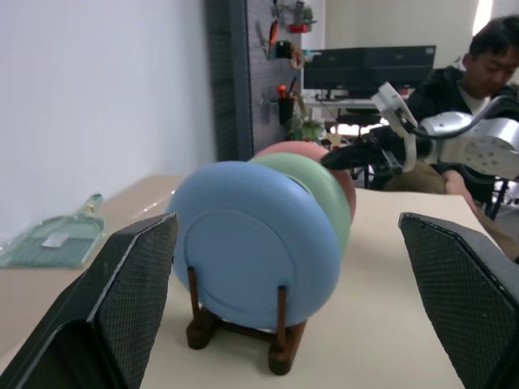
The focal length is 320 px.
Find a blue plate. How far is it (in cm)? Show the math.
Position in the image: (255, 234)
Opposite edges: (186, 180), (317, 310)
Size in the image = sqrt((317 - 186)^2 + (310 - 180)^2) = 185 px
Actual size: about 16.5 cm
Depth = focal length * actual size / size in the image = 320 * 16.5 / 185 = 28.5 cm
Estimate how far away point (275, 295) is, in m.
0.290
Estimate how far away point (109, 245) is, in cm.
7.3
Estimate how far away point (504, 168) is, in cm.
36.9
